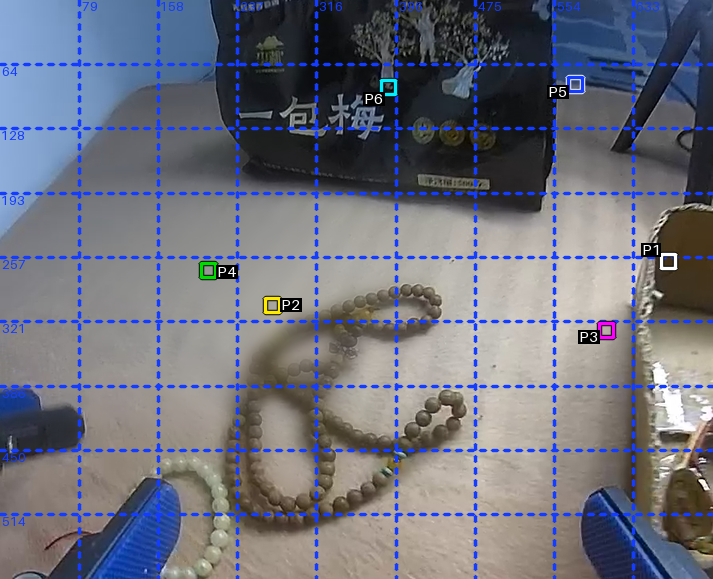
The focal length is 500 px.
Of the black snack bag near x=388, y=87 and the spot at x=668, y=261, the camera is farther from the black snack bag near x=388, y=87.
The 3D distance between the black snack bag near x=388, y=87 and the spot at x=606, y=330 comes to 19.5 centimeters.
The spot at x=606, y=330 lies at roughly 22.7 centimeters from the camera.
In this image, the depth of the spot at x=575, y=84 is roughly 45.3 centimeters.
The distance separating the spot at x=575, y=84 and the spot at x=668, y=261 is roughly 32.8 centimeters.
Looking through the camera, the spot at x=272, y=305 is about 28.0 centimeters away.
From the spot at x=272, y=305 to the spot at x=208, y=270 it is 6.3 centimeters.
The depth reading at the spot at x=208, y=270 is 31.4 centimeters.
